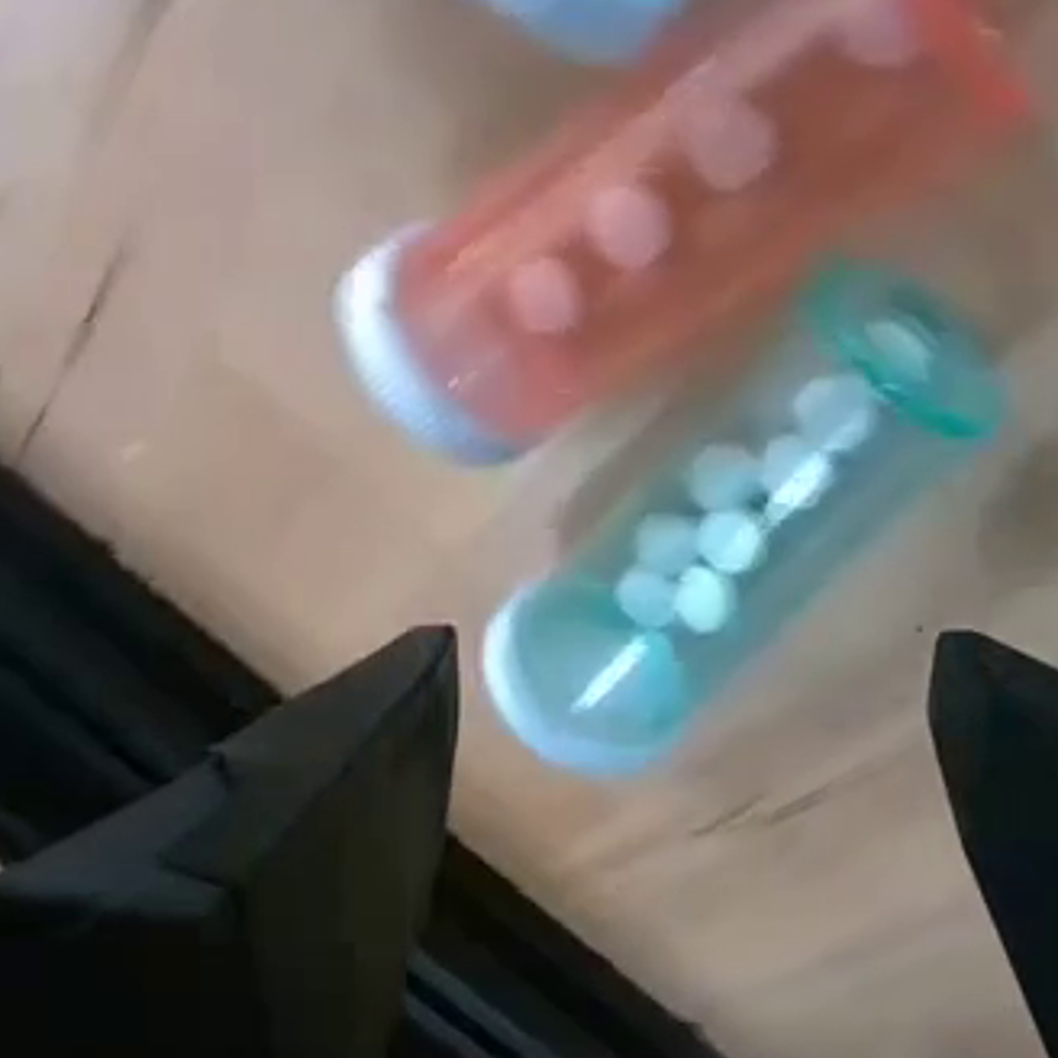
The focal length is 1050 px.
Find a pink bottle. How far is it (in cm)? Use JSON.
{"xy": [801, 108], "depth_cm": 9.8}
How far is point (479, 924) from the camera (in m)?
0.187
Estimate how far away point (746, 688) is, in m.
0.147
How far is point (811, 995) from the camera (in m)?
0.179
